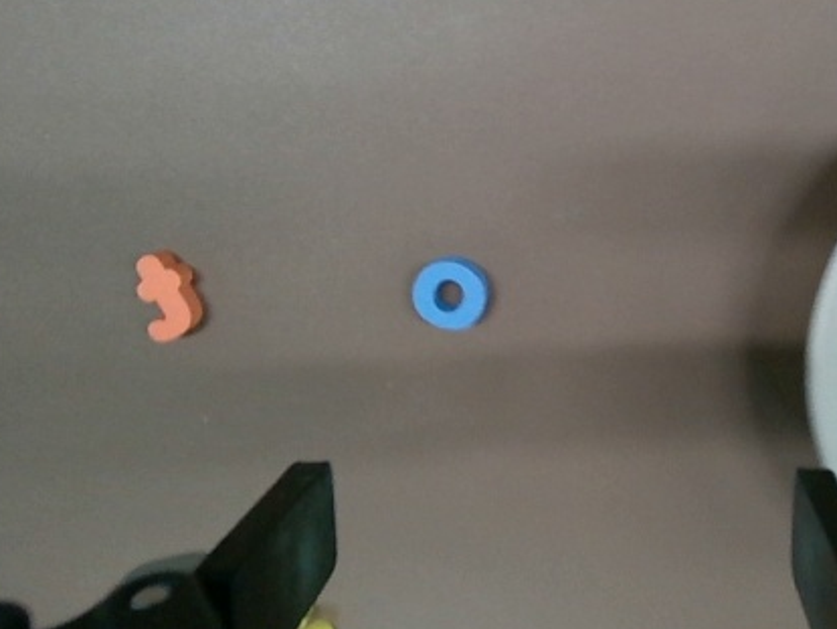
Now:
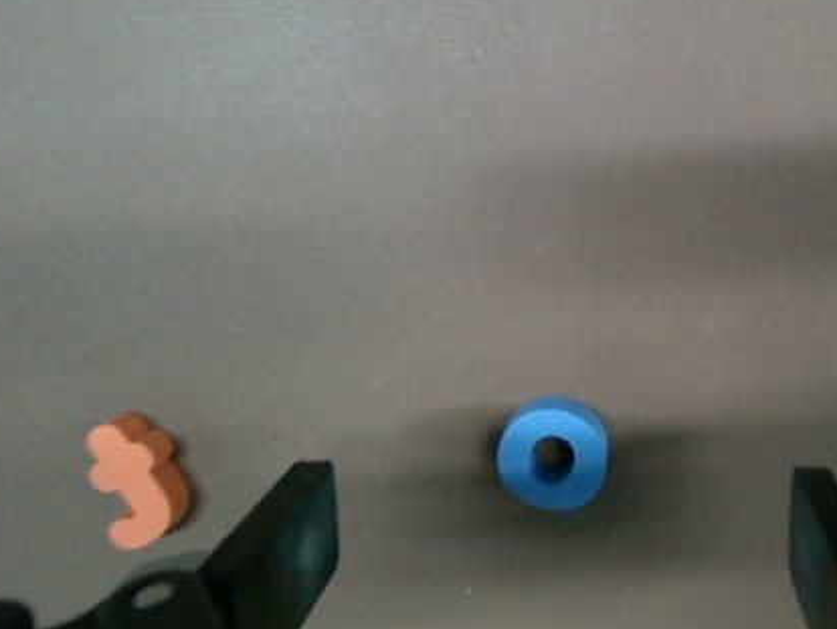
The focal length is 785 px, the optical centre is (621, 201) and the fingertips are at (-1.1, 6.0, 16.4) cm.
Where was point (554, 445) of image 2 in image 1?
[451, 286]
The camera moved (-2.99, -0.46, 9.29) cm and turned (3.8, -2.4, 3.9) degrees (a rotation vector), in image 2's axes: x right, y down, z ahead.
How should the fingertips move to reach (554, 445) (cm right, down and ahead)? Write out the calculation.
In image 1: (451, 286)
Lens distortion: small
Corrected for the turn = (451, 286) rotated by (-3.8, 2.4, -3.9) degrees = (492, 349)
Shift in y = 349 - 445 = -96 px
Pixels from centre = 349 - 201 = 148 px
Depth = (focal length * move down - pixels from centre * move ahead) / shift = (785 * (-0.46) - 148 * 9.29) / (-96) = (-361.1 - 1374.92) / (-96) = -1736.02 / (-96) = 18.1 cm
Right of the camera = (x - centre x) * depth / focal length = (554 - 621) * 18.1 / 785 = -1.5 cm
Down from the camera = (y - centre y) * depth / focal length = (445 - 201) * 18.1 / 785 = 5.6 cm
Offset = (right, down, depth) - fingertips = (-1.5, 5.6, 18.1) - (-1.1, 6.0, 16.4) = (-0.4, -0.4, 1.7) cm
Between the fingers? no
